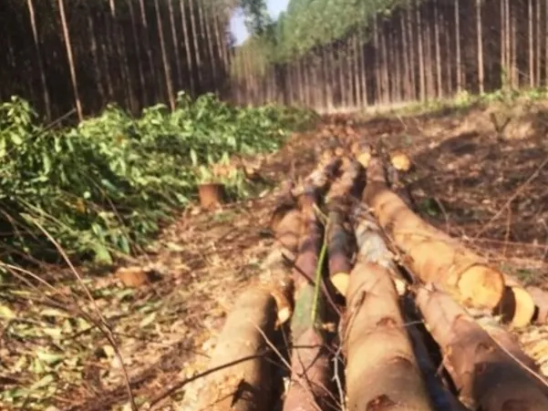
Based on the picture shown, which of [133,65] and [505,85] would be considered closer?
[133,65]

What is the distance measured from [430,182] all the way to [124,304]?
3450mm

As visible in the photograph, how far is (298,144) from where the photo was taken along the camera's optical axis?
34.6 ft

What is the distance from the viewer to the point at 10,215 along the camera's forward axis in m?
4.01

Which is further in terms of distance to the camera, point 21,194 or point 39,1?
point 39,1

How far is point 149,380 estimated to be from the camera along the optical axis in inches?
105

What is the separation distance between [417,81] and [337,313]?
2373 cm

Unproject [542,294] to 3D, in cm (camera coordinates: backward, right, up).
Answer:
(-272, 110, -37)

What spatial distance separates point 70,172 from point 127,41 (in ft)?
32.5

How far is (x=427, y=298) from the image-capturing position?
2.66m

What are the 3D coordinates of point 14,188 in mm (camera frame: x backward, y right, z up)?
(-4216, -1539, 102)

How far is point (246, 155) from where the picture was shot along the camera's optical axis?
30.4ft

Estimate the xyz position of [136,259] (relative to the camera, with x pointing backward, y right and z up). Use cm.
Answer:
(-438, -86, -34)

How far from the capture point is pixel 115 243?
14.6ft

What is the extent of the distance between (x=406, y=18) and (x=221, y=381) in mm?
23425

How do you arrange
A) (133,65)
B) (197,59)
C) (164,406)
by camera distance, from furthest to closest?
(197,59) → (133,65) → (164,406)

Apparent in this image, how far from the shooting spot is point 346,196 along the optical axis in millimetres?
5098

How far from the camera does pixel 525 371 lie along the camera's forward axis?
74.9 inches

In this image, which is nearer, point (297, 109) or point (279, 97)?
point (297, 109)

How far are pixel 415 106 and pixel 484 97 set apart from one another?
4.21 metres

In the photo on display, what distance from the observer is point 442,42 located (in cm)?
2345

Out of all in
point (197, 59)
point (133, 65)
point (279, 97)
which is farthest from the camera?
point (279, 97)

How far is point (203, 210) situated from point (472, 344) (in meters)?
3.90
